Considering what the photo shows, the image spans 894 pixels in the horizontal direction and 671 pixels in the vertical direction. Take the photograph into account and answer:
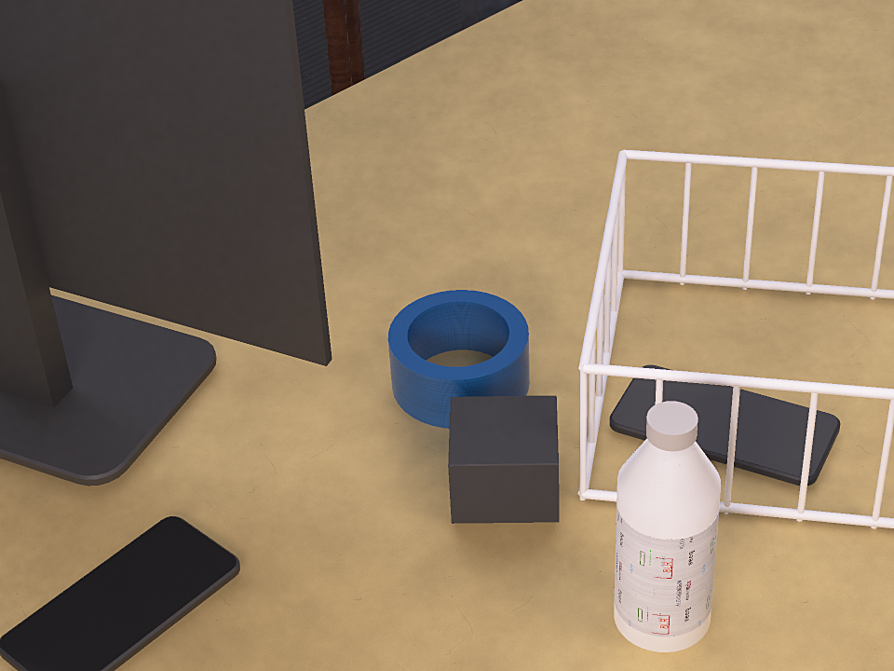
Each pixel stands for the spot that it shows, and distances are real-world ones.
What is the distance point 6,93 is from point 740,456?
56.5 centimetres

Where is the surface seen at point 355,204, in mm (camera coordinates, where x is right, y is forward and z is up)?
(-79, 1526, 113)

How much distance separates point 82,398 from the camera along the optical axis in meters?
1.330

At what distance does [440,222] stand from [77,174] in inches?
15.49

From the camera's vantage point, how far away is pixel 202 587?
1.180m

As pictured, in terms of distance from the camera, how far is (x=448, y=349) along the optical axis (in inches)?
53.86

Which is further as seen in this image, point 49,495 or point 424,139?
point 424,139

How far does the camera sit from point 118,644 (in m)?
1.145

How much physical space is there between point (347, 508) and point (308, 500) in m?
0.029

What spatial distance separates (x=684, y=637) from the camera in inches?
44.28

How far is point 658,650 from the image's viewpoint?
1.130 metres

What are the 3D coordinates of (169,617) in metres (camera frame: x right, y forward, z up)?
(-0.183, 1.161, -0.185)

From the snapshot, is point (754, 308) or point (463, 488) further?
point (754, 308)

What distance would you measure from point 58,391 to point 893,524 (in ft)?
2.012

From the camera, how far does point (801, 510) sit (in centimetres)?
120.7

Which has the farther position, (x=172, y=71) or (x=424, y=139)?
(x=424, y=139)

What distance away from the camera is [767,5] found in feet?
5.773
